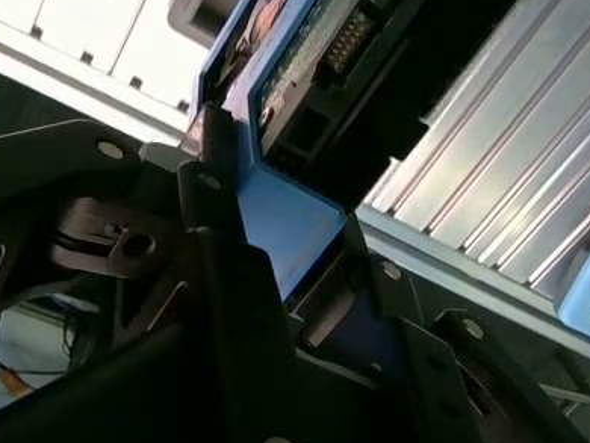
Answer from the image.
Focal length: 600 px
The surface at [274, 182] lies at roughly 13.3 cm from the camera.
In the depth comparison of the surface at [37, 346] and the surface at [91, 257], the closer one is the surface at [91, 257].
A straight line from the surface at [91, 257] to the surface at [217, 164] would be 4.0 cm long.
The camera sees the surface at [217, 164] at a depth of 13.4 cm.
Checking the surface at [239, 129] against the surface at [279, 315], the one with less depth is the surface at [279, 315].
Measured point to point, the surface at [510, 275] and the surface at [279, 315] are 52.0 cm apart.
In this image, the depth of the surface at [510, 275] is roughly 57.0 cm.
